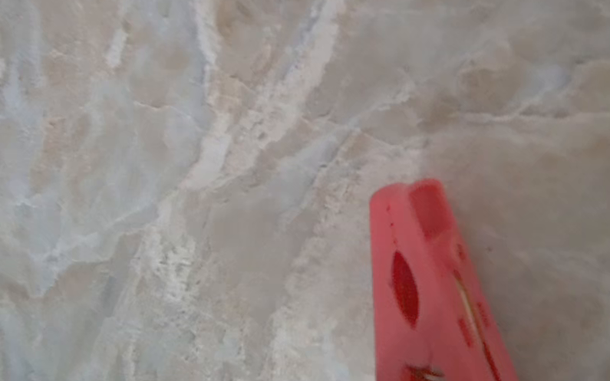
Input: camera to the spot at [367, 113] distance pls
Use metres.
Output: 0.105 m
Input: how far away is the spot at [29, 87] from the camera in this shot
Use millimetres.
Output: 172 mm
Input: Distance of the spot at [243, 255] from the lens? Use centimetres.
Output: 13.3 cm
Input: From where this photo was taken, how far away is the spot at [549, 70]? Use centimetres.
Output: 8.2 cm
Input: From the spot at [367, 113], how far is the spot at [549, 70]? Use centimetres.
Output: 3.7 cm
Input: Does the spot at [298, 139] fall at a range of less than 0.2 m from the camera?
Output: yes
